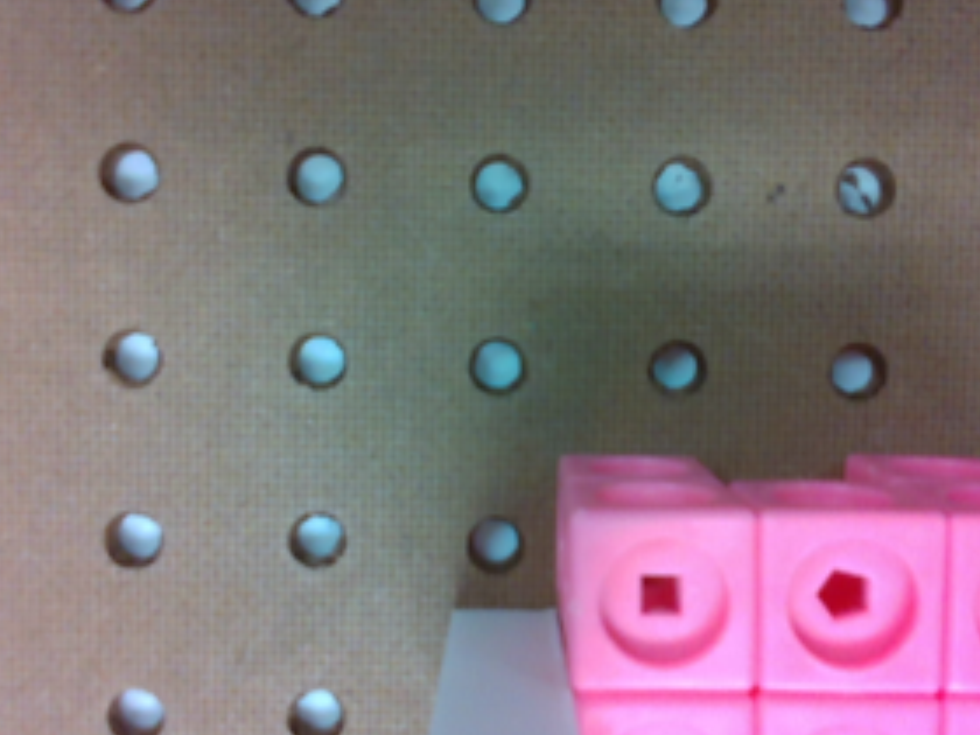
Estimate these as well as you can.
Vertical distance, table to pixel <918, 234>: 0 cm
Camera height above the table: 15 cm
